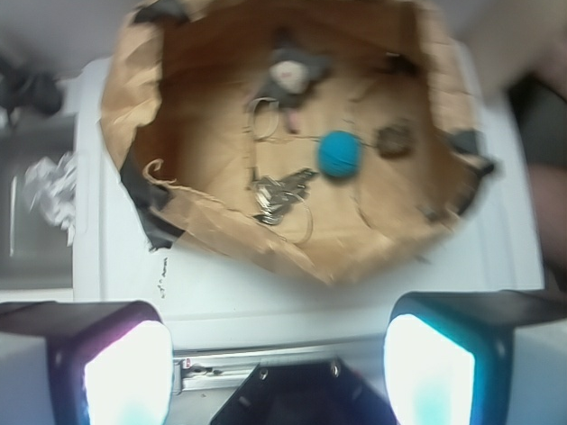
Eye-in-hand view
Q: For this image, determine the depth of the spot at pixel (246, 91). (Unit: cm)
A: 28.7
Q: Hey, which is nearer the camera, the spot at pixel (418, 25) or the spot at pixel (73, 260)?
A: spot at pixel (418, 25)
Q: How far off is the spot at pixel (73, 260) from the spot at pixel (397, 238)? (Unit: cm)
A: 27.7
